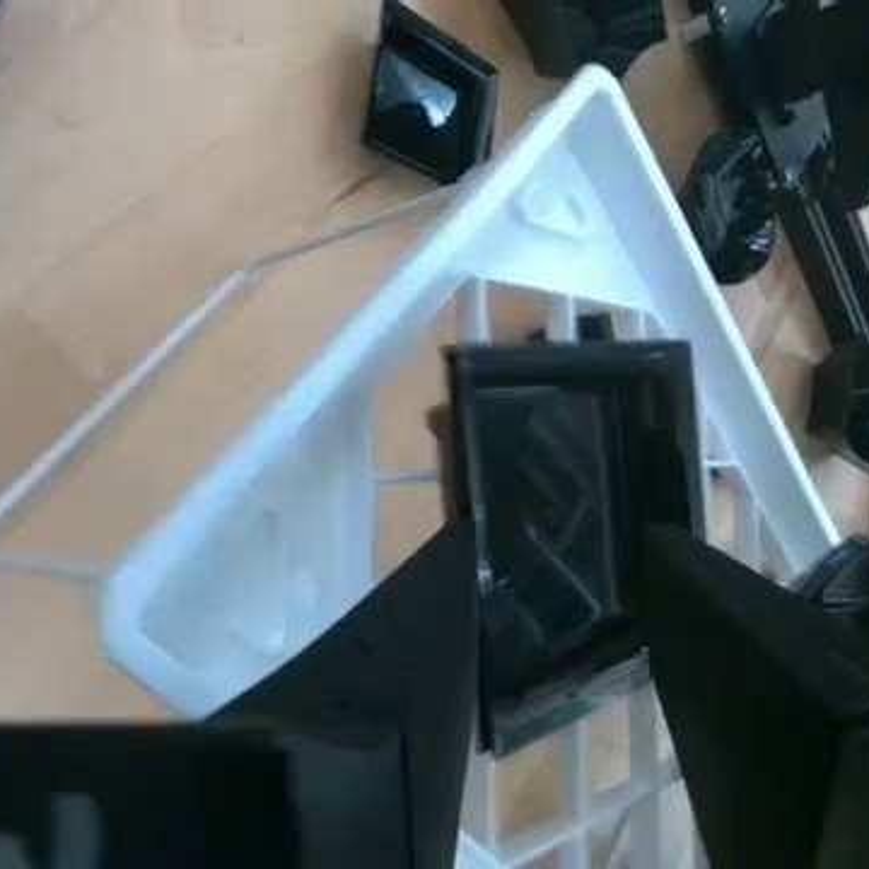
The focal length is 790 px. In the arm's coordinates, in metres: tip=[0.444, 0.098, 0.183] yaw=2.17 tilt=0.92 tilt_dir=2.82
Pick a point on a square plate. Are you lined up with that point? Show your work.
Square plate: at (553, 537)
Where the gripper would land if lowered straight down: (83, 554)
Offset right in the image ≈ 0.015 m
Offset up in the image ≈ 0.004 m
Image right, in the arm's axes = (cos(yaw), sin(yaw)) = (cos(2.17), sin(2.17)) = (-0.564, 0.826)
Image up, in the arm's axes = (-sin(yaw), cos(yaw)) = (-0.826, -0.564)
Move = offset right × image right + offset up × image up = 0.015 × (-0.564, 0.826) + 0.004 × (-0.826, -0.564) = (-0.012, 0.010) m
New position = tip + move = (0.444, 0.098) + (-0.012, 0.010) = (0.432, 0.108) m
Length of the move = √((-0.012)² + 0.010²) = 0.016 m
Lined up (within 0.02 m)? 0.016 < 0.02, so yes
